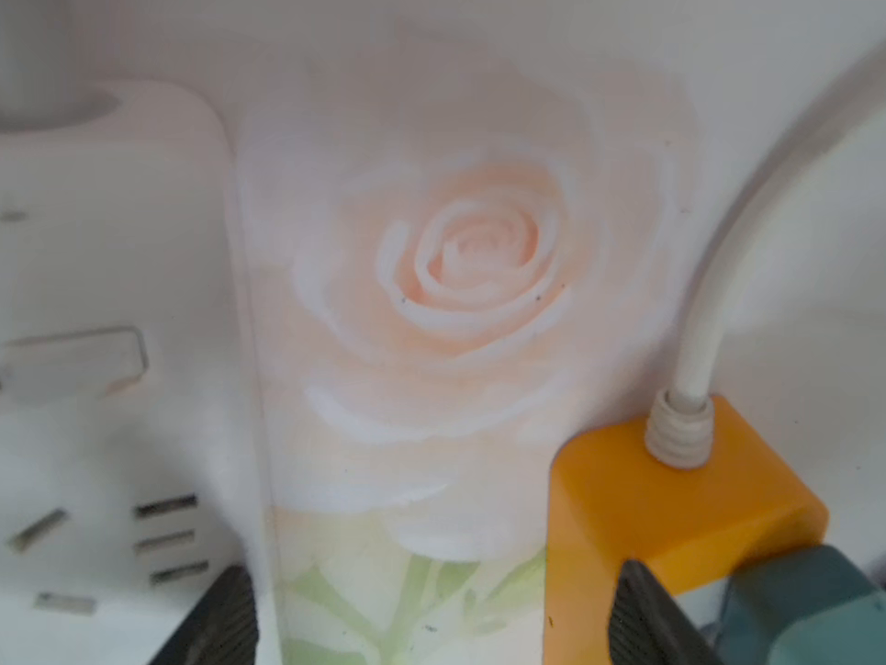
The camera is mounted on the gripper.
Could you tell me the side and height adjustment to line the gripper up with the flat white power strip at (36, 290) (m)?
left 0.047 / up 0.052
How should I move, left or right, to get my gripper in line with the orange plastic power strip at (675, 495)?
right
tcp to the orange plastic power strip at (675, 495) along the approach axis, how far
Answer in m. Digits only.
0.033
